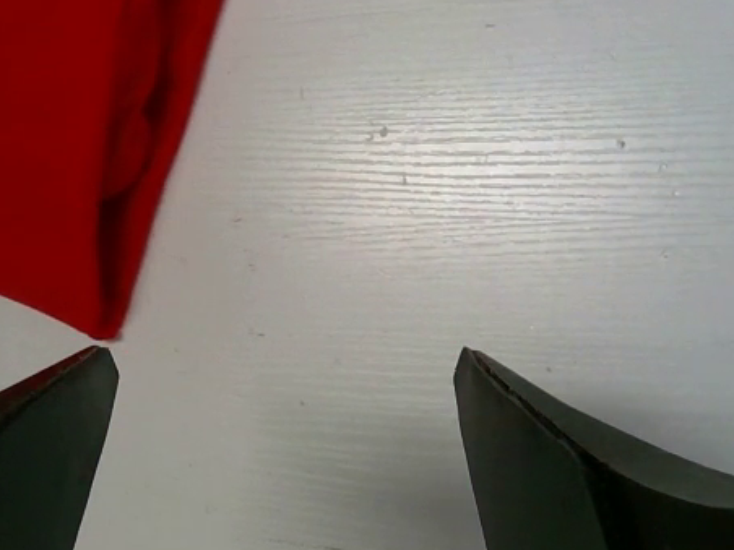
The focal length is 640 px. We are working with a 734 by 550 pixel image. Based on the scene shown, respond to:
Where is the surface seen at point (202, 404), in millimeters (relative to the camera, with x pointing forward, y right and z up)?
(285, -76, -60)

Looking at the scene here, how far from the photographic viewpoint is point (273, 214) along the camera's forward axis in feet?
0.910

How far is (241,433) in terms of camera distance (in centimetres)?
28.0

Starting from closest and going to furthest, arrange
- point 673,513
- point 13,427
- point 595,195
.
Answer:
point 673,513 < point 13,427 < point 595,195

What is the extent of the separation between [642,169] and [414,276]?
91 mm

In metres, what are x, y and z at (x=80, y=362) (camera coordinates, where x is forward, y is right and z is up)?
(0.126, -0.059, -0.018)

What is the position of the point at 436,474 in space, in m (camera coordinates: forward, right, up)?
(0.256, 0.027, -0.080)

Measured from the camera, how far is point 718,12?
23.4 cm

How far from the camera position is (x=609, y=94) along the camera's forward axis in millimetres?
242

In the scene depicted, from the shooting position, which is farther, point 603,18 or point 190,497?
point 190,497

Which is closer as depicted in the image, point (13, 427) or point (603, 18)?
point (13, 427)

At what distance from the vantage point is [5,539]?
9.2 cm

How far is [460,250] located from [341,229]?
0.164 ft

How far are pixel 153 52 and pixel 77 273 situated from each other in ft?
0.352

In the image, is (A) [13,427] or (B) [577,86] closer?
(A) [13,427]

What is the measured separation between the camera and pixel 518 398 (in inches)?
4.44

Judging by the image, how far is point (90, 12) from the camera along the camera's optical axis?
277mm

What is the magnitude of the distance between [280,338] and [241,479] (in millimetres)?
67

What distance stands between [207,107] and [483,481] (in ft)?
0.721

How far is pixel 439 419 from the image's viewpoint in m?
0.256

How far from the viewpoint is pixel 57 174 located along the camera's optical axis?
282 mm

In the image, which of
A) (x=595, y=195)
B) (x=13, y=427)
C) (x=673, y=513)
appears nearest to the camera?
(x=673, y=513)

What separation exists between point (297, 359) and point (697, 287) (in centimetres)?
15.4
